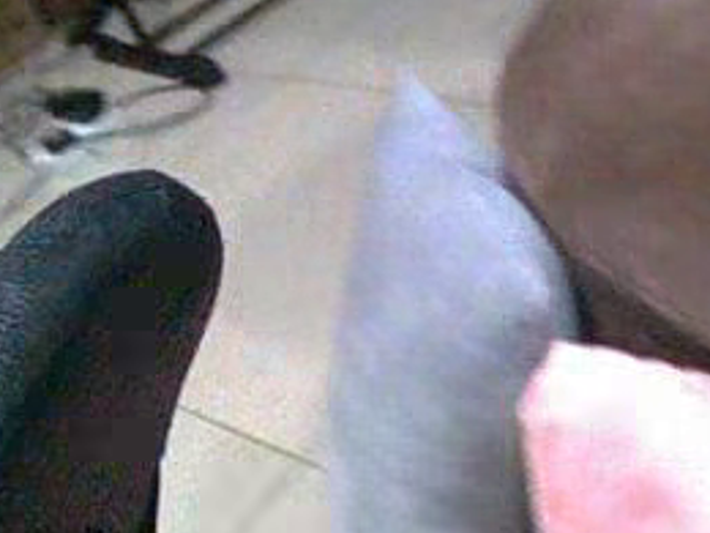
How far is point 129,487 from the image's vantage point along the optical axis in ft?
0.28

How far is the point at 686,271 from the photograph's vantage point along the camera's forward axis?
530mm

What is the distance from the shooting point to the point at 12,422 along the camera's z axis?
6.9cm

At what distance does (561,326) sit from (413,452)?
0.433 feet

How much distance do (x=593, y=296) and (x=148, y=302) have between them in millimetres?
527

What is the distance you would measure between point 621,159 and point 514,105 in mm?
129

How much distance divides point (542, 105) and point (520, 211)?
0.08 m

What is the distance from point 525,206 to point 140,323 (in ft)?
1.85

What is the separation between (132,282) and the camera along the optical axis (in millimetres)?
84

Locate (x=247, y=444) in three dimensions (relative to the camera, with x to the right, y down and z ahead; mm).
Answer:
(-99, 167, 1092)

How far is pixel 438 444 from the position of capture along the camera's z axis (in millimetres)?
624

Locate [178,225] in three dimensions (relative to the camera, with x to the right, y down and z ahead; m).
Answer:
(-0.015, -0.004, 0.097)

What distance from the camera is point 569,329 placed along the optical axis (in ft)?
1.84

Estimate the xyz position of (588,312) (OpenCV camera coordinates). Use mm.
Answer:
(128, 25, 602)

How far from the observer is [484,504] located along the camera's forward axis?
2.068 feet

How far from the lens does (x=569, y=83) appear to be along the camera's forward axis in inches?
25.93

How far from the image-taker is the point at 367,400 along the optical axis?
67.4 centimetres
